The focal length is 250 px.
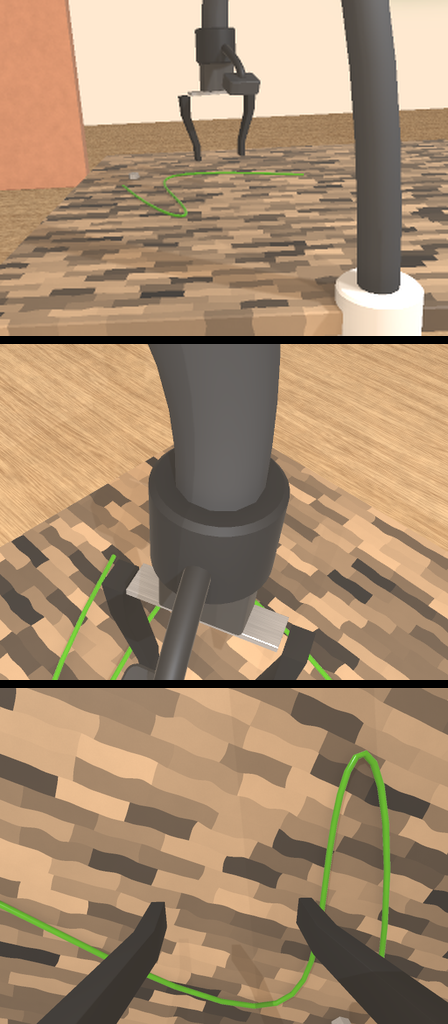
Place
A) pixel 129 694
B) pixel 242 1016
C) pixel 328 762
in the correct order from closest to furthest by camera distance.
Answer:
pixel 129 694, pixel 328 762, pixel 242 1016

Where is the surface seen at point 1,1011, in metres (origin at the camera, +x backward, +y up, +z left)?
(-0.246, -0.153, 0.219)

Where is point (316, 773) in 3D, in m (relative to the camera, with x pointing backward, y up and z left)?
(-0.189, 0.062, -0.070)

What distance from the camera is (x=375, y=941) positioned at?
0.804ft

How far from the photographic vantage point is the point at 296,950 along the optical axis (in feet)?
0.797

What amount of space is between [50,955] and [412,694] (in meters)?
0.358

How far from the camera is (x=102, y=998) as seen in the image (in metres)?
0.083

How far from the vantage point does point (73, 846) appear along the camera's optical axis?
0.196 m

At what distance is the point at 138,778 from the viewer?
0.182 meters

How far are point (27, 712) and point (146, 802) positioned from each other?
9.2cm

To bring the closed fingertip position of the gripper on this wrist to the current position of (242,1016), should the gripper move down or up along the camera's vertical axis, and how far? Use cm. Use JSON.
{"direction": "down", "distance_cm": 13.9}

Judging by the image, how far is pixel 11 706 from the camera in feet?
0.535

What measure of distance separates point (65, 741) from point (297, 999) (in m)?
0.310

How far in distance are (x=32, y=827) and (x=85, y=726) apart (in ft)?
0.284

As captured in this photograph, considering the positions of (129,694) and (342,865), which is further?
(342,865)

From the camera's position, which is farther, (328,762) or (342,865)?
(342,865)

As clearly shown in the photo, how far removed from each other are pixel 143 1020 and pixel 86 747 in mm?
262

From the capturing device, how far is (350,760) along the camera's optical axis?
18.7 centimetres

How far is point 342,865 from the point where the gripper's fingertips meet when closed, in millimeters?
123

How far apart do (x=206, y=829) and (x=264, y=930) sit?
110mm

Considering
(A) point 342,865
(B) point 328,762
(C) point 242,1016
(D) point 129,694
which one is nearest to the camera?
(D) point 129,694

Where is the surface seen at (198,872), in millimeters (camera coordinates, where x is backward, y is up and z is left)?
(-210, -14, 22)

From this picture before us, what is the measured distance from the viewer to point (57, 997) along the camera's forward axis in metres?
0.245

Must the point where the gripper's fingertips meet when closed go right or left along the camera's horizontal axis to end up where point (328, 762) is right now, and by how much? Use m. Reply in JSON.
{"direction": "right", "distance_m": 0.073}

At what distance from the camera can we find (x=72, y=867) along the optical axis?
202 mm

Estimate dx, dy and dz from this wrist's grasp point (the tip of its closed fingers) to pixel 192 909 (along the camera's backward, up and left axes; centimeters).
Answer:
(-7.6, -1.5, 3.3)
